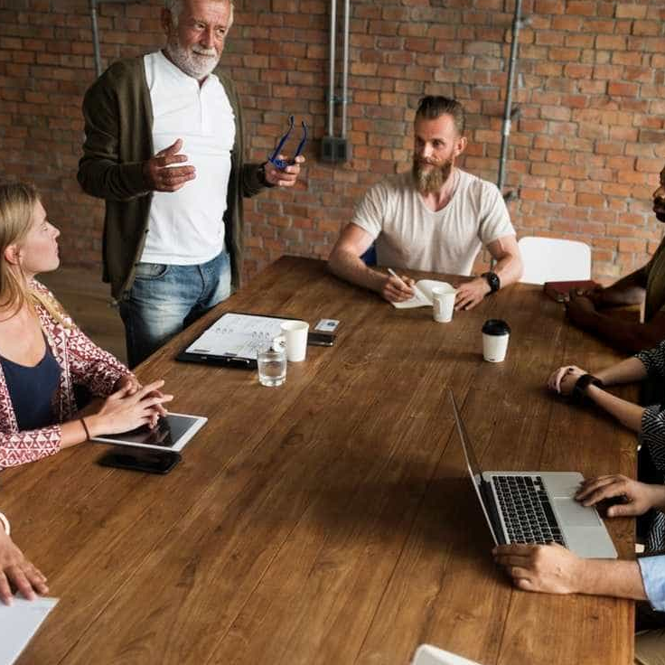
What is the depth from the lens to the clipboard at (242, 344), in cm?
238.7
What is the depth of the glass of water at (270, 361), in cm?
214.5
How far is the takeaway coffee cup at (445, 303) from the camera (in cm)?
266.6
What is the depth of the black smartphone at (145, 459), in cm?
173.3
